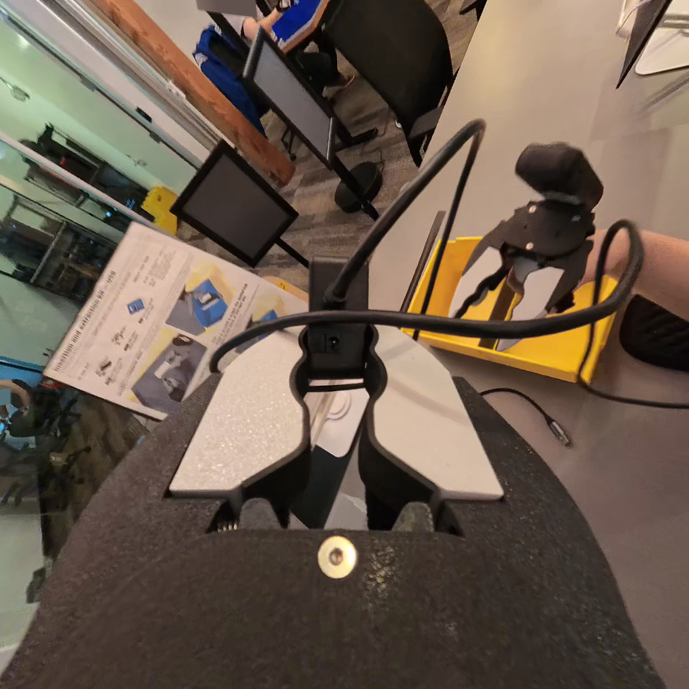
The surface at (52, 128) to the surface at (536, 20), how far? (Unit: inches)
231.8
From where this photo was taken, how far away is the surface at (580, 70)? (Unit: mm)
724
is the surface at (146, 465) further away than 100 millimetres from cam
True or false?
false
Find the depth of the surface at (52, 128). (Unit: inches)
160.8
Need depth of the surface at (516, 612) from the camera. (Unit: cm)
4.5
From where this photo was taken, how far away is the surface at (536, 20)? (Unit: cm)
86.6
